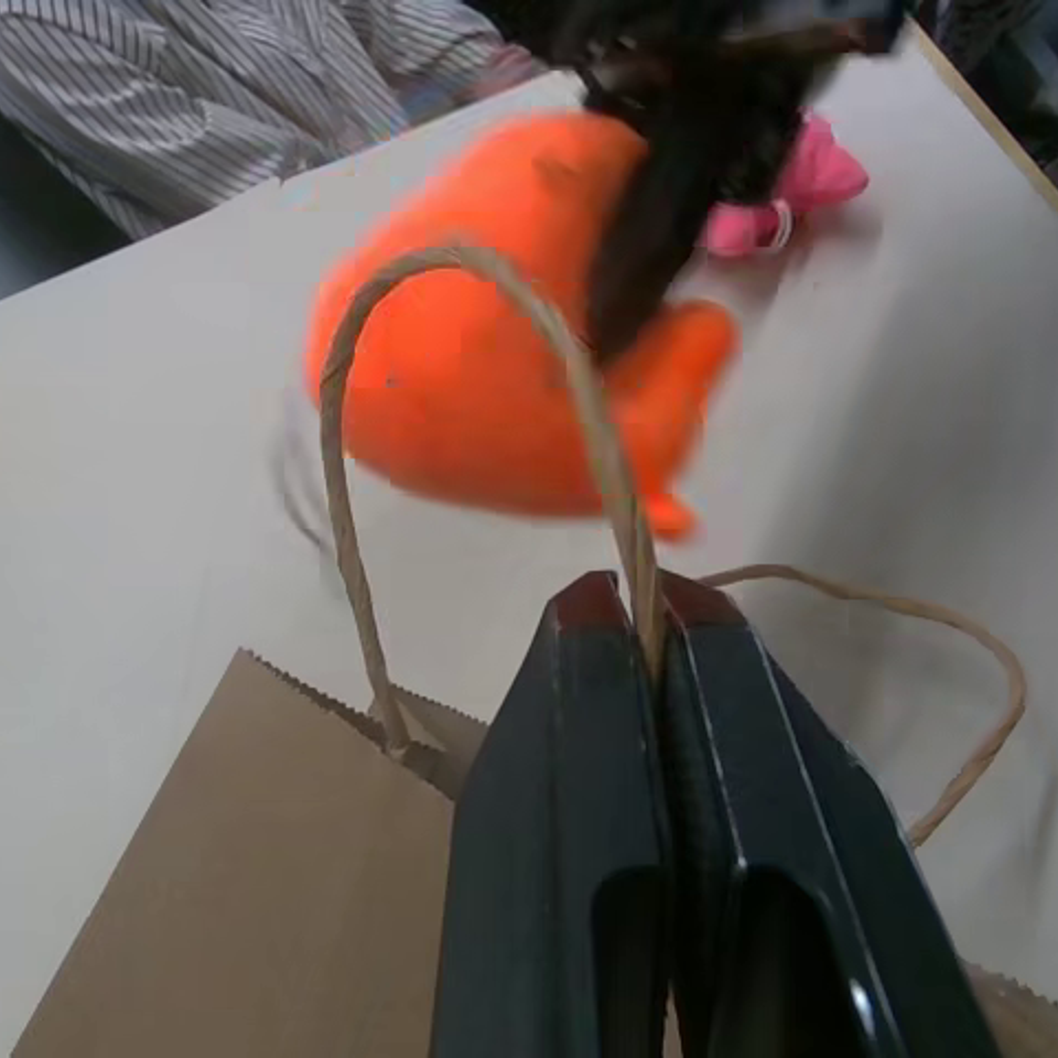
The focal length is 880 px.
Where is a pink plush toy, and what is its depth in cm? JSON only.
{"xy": [823, 175], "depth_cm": 37.8}
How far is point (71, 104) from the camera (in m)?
0.841
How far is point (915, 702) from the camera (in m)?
0.265
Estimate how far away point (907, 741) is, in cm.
25.9
